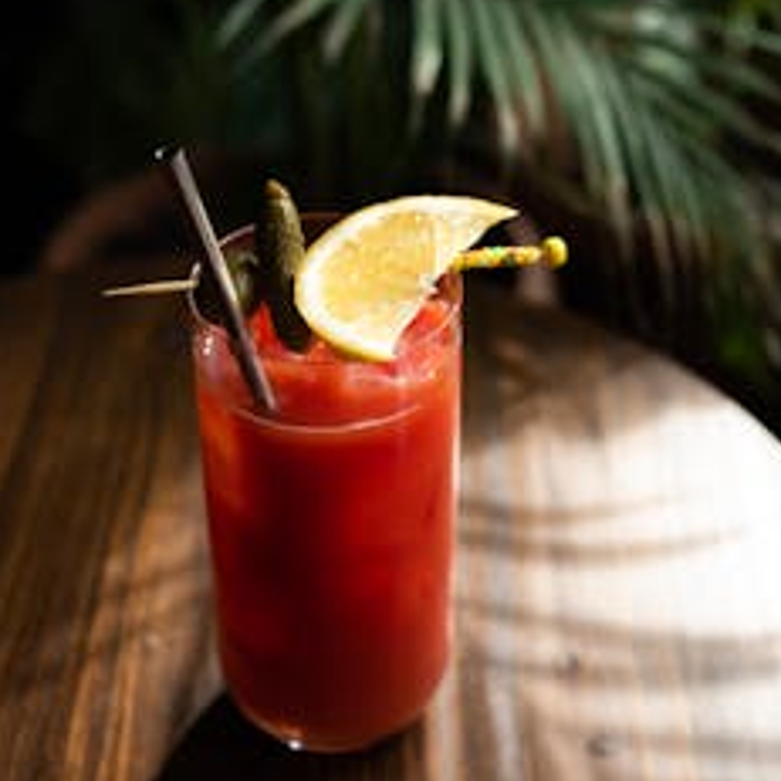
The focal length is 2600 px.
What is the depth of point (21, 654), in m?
0.769
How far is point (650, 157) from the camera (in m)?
0.964
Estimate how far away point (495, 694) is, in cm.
76.3
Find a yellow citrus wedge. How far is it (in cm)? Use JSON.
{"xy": [387, 268], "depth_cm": 69.0}
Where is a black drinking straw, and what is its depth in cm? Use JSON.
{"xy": [221, 275], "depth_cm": 66.5}
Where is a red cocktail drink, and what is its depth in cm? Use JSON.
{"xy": [336, 529], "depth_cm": 70.5}
